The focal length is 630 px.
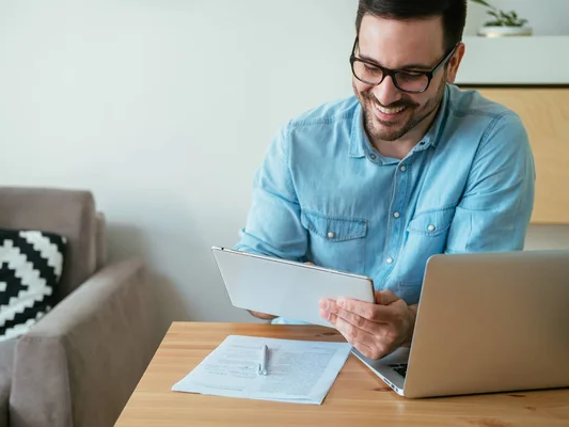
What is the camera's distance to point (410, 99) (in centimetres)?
118

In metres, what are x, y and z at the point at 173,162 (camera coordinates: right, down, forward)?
(-0.39, -0.18, 2.23)

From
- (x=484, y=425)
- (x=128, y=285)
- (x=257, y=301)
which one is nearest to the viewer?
(x=484, y=425)

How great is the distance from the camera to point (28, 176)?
2271 millimetres

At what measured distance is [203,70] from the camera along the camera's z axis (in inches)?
85.1

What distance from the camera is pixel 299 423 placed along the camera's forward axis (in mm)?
829

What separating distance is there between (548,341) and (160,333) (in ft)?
5.75

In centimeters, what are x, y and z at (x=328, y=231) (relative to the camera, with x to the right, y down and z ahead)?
(9, 4, 132)

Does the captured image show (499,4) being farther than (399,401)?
Yes

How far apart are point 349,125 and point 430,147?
18 centimetres

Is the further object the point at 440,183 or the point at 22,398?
the point at 22,398

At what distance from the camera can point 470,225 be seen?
1218mm

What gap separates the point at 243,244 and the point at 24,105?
132 cm

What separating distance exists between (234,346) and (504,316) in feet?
1.45

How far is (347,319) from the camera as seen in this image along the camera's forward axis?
0.97 m

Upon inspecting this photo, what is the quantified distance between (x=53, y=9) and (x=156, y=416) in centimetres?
175

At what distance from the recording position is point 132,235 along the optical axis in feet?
7.57

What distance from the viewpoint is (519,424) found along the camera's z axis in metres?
0.84

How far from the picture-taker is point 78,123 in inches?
87.6

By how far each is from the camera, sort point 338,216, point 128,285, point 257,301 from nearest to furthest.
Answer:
point 257,301
point 338,216
point 128,285

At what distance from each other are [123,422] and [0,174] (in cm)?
172

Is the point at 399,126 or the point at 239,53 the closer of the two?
the point at 399,126

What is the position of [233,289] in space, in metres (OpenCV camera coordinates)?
(-0.09, 0.13, 1.08)
